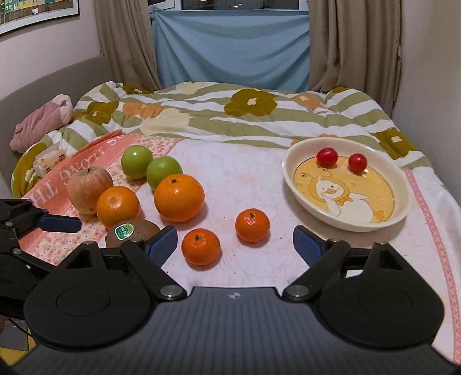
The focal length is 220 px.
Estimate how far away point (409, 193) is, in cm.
22.2
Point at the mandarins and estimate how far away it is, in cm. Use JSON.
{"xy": [200, 246], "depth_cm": 19.8}
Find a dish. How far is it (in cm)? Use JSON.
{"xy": [345, 223], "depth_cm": 20.1}
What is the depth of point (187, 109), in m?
1.000
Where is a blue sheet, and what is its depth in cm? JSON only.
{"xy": [230, 49], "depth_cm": 133.3}
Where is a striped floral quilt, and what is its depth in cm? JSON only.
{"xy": [230, 121], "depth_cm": 85.7}
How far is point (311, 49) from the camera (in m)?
1.092
